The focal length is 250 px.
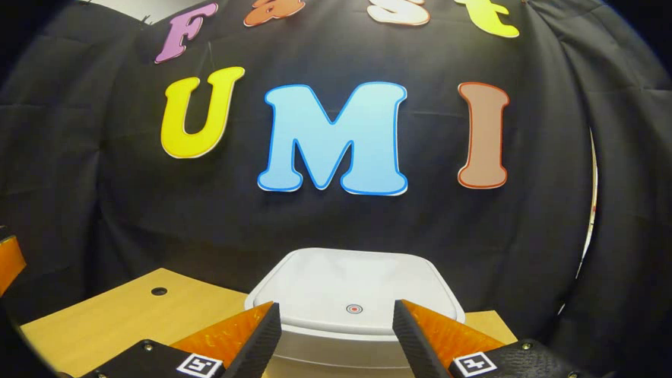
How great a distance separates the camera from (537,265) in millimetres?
474

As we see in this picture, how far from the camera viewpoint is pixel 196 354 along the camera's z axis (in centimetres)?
6.6

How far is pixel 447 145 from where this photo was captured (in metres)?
0.507

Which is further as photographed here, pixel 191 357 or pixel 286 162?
pixel 286 162

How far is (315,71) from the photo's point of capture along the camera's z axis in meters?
0.542

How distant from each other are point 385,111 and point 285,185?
298mm

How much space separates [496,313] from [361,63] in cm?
86.7

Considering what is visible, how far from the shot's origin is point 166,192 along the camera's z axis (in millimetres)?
623

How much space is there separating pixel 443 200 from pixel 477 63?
1.424 feet

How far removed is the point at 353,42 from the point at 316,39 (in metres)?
0.102

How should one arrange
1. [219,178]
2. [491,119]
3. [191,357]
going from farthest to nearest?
[219,178] > [491,119] > [191,357]

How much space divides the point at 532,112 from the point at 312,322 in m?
0.732

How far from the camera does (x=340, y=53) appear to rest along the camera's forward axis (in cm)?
53.2

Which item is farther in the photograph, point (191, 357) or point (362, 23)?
point (362, 23)

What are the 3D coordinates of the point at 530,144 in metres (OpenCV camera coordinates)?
(0.519, -0.147, 0.480)

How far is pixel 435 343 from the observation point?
8.2cm

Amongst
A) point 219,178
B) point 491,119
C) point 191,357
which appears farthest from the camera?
point 219,178

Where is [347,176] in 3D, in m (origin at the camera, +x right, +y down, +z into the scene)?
(0.026, -0.030, 0.523)

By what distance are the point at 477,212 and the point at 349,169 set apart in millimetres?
343

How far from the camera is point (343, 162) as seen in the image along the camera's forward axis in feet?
1.724

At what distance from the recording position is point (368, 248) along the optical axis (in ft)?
1.825

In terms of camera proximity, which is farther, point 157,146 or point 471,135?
point 157,146

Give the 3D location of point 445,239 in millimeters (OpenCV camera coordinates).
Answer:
(272, 137, 542)
